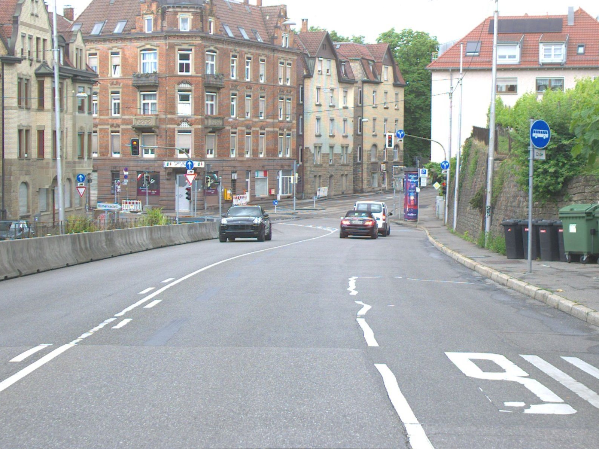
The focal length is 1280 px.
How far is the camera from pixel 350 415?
29.9ft

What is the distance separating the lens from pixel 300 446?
7.94 metres

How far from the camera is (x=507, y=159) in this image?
160 feet

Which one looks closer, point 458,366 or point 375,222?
point 458,366

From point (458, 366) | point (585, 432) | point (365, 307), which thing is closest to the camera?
point (585, 432)

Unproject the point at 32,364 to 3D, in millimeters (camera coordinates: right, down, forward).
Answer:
(-2504, 1304, 12018)

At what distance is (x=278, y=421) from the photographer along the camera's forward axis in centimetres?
874

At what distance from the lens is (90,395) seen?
10.1 metres

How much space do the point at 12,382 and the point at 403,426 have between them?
12.0ft

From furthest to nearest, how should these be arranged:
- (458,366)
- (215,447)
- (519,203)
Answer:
(519,203) > (458,366) > (215,447)

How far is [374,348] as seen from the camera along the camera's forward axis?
13281 millimetres

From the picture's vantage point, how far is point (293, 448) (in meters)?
7.90

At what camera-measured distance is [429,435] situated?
27.4ft

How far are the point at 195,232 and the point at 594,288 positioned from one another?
33.7 meters

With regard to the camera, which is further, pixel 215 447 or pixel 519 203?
pixel 519 203

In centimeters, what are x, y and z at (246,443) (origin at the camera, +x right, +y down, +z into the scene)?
(-33, 136, 801)

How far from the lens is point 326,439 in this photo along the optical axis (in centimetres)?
824

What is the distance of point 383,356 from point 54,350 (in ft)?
10.8

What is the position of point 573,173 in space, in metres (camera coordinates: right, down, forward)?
(7.20, -1.34, 33.72)

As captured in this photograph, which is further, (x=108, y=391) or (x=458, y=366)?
(x=458, y=366)

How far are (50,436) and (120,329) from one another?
7001 mm

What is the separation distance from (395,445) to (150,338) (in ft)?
21.8

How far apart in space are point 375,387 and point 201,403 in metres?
1.66
